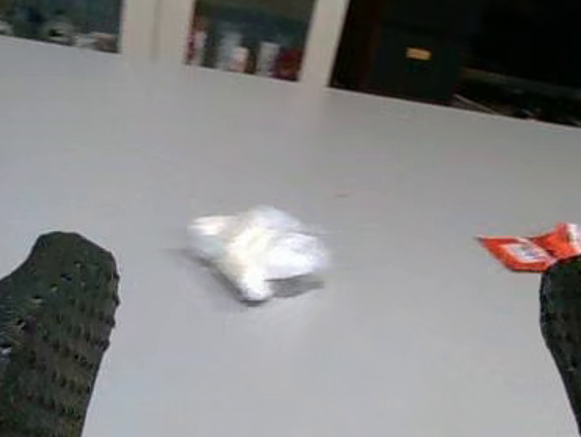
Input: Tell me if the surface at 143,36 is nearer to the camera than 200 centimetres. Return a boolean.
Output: true
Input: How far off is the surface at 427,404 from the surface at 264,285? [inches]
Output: 3.9
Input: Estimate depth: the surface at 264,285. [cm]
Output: 32.2
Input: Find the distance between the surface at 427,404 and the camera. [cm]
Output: 27.4
